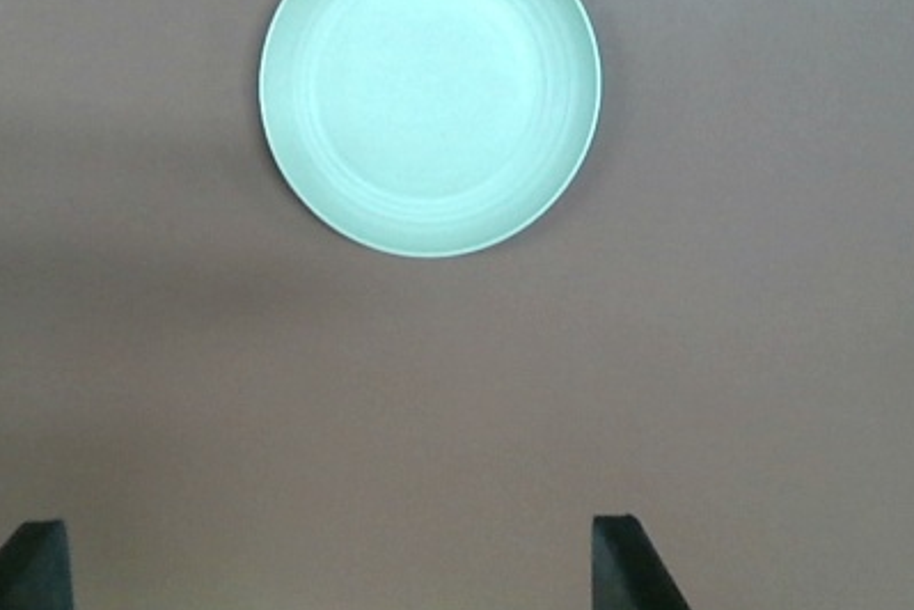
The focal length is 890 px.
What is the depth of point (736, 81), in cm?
60.2
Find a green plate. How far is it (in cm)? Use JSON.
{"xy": [427, 81], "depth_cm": 59.9}
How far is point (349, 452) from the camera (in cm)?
66.1
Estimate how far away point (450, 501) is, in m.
0.668
